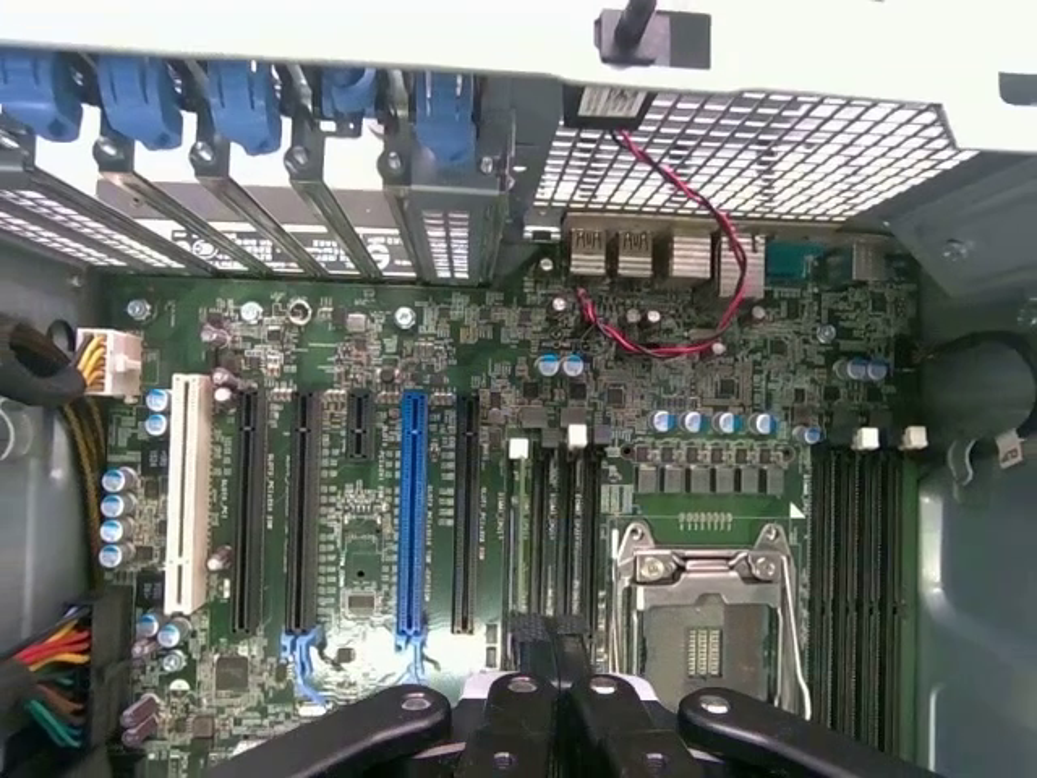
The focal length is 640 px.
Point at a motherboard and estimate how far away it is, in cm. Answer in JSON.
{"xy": [433, 465], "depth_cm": 24.9}
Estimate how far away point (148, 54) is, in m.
0.10
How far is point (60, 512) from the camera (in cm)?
22.4
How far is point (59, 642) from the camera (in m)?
0.20
